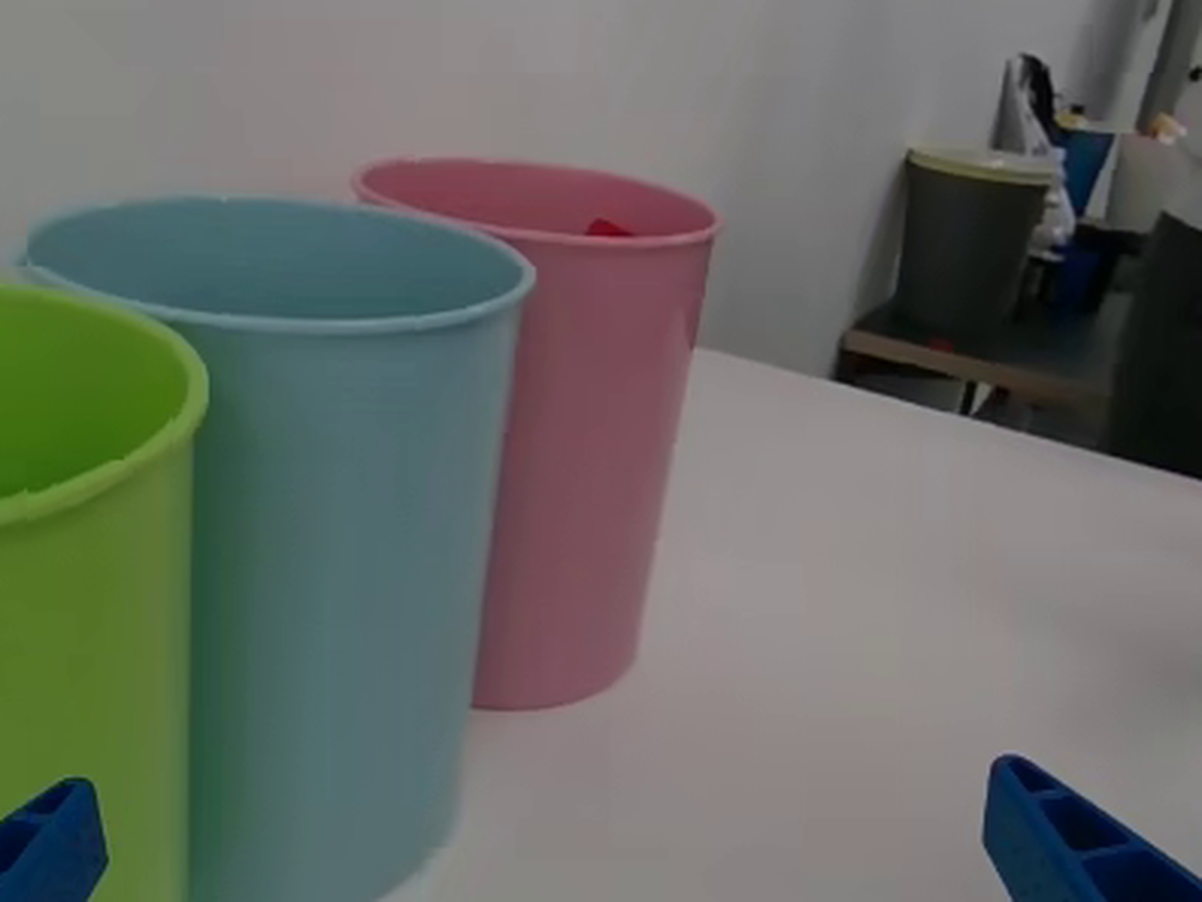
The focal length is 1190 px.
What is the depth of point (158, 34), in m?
0.480
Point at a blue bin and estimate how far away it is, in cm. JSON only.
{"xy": [349, 443], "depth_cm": 34.4}
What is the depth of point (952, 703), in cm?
59.7
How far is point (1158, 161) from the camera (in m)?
2.416
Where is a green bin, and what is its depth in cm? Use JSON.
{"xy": [13, 525], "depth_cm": 21.1}
